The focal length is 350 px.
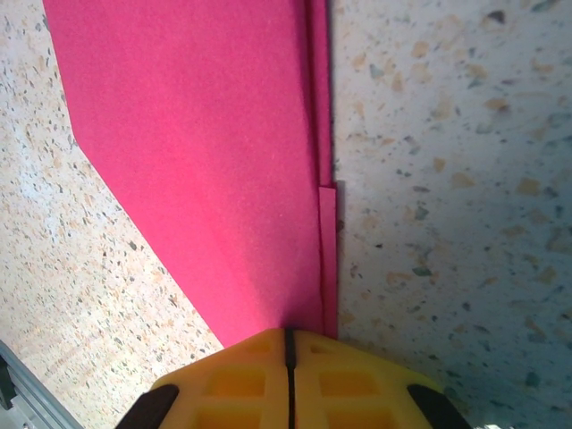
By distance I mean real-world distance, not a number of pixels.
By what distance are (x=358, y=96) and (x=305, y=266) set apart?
37 mm

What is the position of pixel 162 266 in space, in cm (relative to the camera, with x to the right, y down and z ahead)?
(-4.2, 1.6, 11.7)

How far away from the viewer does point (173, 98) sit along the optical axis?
0.270 feet

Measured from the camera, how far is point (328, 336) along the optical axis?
8.4cm

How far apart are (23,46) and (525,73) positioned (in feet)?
0.49

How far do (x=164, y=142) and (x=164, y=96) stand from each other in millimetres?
13

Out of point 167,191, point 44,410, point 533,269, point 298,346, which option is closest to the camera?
point 533,269

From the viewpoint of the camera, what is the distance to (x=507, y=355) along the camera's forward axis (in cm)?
6.3

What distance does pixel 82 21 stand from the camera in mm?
94

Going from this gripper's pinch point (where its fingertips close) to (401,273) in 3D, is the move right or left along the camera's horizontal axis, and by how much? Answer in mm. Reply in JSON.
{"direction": "right", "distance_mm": 21}

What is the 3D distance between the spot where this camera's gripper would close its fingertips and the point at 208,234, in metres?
0.04

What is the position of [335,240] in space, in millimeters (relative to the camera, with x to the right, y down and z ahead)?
(10, 5, 74)

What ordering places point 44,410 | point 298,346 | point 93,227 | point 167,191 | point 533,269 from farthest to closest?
point 44,410 → point 93,227 → point 167,191 → point 298,346 → point 533,269

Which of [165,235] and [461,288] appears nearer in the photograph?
[461,288]

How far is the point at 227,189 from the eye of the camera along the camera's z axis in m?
0.08

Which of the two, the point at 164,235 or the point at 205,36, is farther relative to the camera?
the point at 164,235

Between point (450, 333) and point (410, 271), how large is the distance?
14mm

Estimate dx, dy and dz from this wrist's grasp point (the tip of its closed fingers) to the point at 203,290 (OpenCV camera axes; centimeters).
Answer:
(-2.7, -1.3, 1.3)

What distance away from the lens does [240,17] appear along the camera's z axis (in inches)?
2.56

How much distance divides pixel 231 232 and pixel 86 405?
0.21 metres

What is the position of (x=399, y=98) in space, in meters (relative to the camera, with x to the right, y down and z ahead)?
(0.019, -0.020, 0.059)

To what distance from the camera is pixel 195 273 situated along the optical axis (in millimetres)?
105

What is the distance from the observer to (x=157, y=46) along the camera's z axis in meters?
0.08

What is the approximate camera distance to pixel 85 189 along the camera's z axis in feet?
0.42

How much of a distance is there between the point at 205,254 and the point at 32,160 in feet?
0.34

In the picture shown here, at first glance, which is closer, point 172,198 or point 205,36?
point 205,36

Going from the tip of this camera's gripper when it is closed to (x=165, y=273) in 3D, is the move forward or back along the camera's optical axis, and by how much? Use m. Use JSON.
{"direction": "forward", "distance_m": 0.025}
